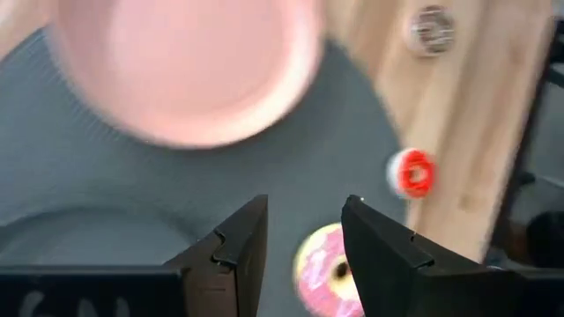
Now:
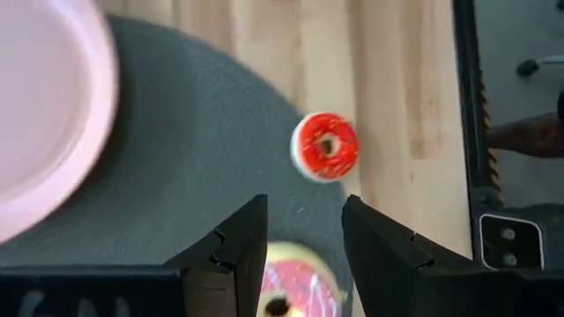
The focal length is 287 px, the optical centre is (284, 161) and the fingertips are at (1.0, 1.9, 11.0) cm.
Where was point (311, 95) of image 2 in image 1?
[413, 136]
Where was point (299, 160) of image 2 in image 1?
[397, 176]
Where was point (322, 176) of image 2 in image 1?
[406, 193]
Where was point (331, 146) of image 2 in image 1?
[414, 175]
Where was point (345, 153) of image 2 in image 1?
[425, 183]
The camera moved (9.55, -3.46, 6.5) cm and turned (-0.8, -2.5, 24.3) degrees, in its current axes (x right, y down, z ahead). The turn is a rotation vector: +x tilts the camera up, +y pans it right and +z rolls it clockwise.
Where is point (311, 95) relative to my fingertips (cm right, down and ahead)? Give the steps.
Match in image 1: (413, 136)
Lens distortion: small
Corrected for the turn = (413, 136) rotated by (0.8, 2.5, -24.3) degrees = (405, 77)
Shift in x = 405 − 311 = 94 px
Pixels from centre = 405 − 284 = 121 px
Depth = (focal length × move right − pixels from centre × move ahead) ÷ shift = (287 × 9.55 − 121 × 6.5) ÷ 94 = (2740.85 − 786.5) ÷ 94 = 1954.35 ÷ 94 = 20.8 cm
Right of the camera = (x − centre x) × depth ÷ focal length = (311 − 284) × 20.8 ÷ 287 = 2.0 cm
Down from the camera = (y − centre y) × depth ÷ focal length = (95 − 161) × 20.8 ÷ 287 = -4.8 cm
From the fingertips = (right, down, depth) − fingertips = (2.0, -4.8, 20.8) − (1.0, 1.9, 11.0) = (1.0, -6.7, 9.8) cm
Between the fingers? no
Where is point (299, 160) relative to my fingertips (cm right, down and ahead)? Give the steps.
Match in image 1: (397, 176)
Lens distortion: small
Corrected for the turn = (397, 176) rotated by (0.8, 2.5, -24.3) degrees = (407, 121)
Shift in x = 407 − 299 = 108 px
Pixels from centre = 407 − 284 = 123 px
Depth = (focal length × move right − pixels from centre × move ahead) ÷ shift = (287 × 9.55 − 123 × 6.5) ÷ 108 = (2740.85 − 799.5) ÷ 108 = 1941.35 ÷ 108 = 18.0 cm
Right of the camera = (x − centre x) × depth ÷ focal length = (299 − 284) × 18.0 ÷ 287 = 0.9 cm
Down from the camera = (y − centre y) × depth ÷ focal length = (160 − 161) × 18.0 ÷ 287 = -0.1 cm
From the fingertips = (right, down, depth) − fingertips = (0.9, -0.1, 18.0) − (1.0, 1.9, 11.0) = (-0.1, -2.0, 7.0) cm
Between the fingers? no
